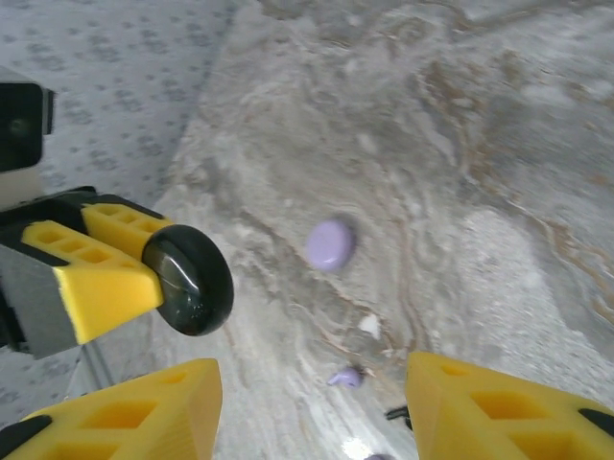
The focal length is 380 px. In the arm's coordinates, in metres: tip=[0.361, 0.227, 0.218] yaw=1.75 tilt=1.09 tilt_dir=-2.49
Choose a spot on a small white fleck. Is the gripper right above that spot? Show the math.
Small white fleck: pixel (369, 326)
Spot straight below the gripper: (526, 396)
Error right in the picture ≈ -0.107 m
Error up in the picture ≈ 0.060 m
Picture right, in the arm's axes = (cos(yaw), sin(yaw)) = (cos(1.75), sin(1.75)) = (-0.178, 0.984)
Picture up, in the arm's axes = (-sin(yaw), cos(yaw)) = (-0.984, -0.178)
Move = error right * picture right + error up * picture up = -0.107 * (-0.178, 0.984) + 0.060 * (-0.984, -0.178) = (-0.040, -0.116) m
New position = tip + move = (0.361, 0.227) + (-0.040, -0.116) = (0.321, 0.111) m
Distance to move = sqrt((-0.040)^2 + (-0.116)^2) = 0.123 m
Lined up (within 0.02 m)? 0.123 >= 0.02, so no
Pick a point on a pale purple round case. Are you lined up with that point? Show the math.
Pale purple round case: pixel (331, 243)
Spot straight below the gripper: (526, 396)
Error right in the picture ≈ -0.125 m
Error up in the picture ≈ 0.134 m
Picture right, in the arm's axes = (cos(yaw), sin(yaw)) = (cos(1.75), sin(1.75)) = (-0.178, 0.984)
Picture up, in the arm's axes = (-sin(yaw), cos(yaw)) = (-0.984, -0.178)
Move = error right * picture right + error up * picture up = -0.125 * (-0.178, 0.984) + 0.134 * (-0.984, -0.178) = (-0.110, -0.147) m
New position = tip + move = (0.361, 0.227) + (-0.110, -0.147) = (0.251, 0.080) m
Distance to move = sqrt((-0.110)^2 + (-0.147)^2) = 0.184 m
Lined up (within 0.02 m)? 0.184 >= 0.02, so no
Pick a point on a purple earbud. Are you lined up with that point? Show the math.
Purple earbud: pixel (345, 378)
Spot straight below the gripper: (526, 396)
Error right in the picture ≈ -0.130 m
Error up in the picture ≈ 0.021 m
Picture right, in the arm's axes = (cos(yaw), sin(yaw)) = (cos(1.75), sin(1.75)) = (-0.178, 0.984)
Picture up, in the arm's axes = (-sin(yaw), cos(yaw)) = (-0.984, -0.178)
Move = error right * picture right + error up * picture up = -0.130 * (-0.178, 0.984) + 0.021 * (-0.984, -0.178) = (0.002, -0.132) m
New position = tip + move = (0.361, 0.227) + (0.002, -0.132) = (0.363, 0.095) m
Distance to move = sqrt(0.002^2 + (-0.132)^2) = 0.132 m
Lined up (within 0.02 m)? 0.132 >= 0.02, so no
